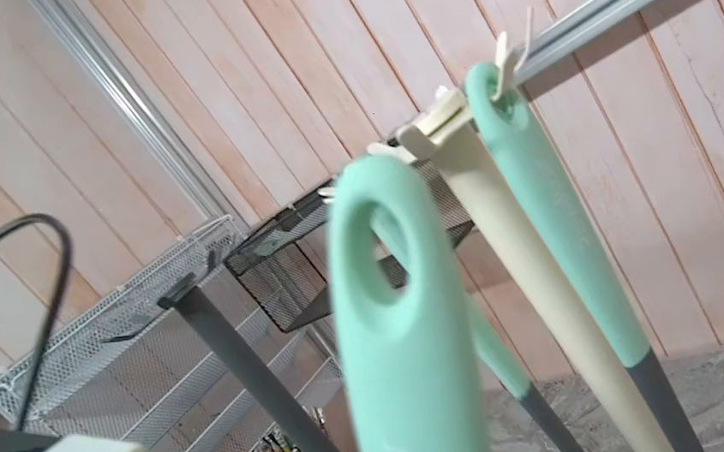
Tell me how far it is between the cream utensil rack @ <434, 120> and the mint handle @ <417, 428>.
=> 14.2 cm
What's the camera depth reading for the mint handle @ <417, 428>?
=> 8.5 cm
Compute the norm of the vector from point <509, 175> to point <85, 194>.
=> 85.9 cm
